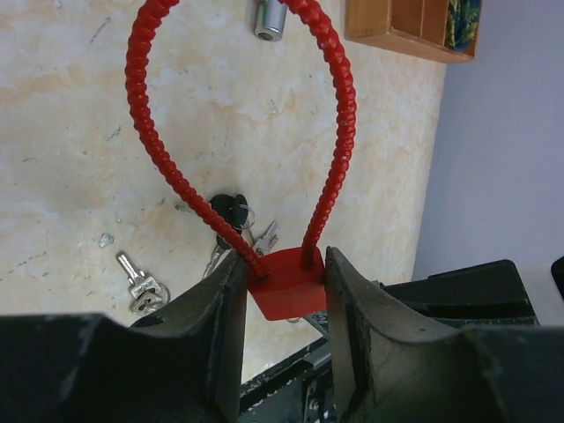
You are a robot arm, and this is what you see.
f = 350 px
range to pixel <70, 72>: 7 in
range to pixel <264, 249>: 13 in
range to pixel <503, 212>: 24 in
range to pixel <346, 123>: 4 in
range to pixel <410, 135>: 22 in
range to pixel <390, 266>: 23 in
